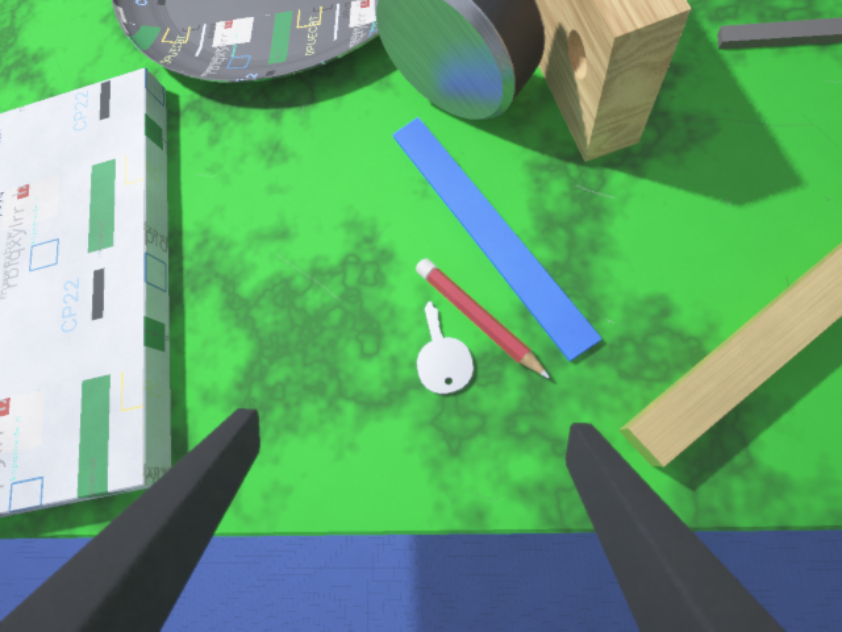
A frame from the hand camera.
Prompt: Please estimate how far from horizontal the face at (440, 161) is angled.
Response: 0 deg

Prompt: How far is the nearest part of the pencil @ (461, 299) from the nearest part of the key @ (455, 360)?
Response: 0.6 centimetres

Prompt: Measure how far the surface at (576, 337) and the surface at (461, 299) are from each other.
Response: 5.8 centimetres

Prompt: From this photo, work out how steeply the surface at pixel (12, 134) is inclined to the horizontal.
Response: 0 deg

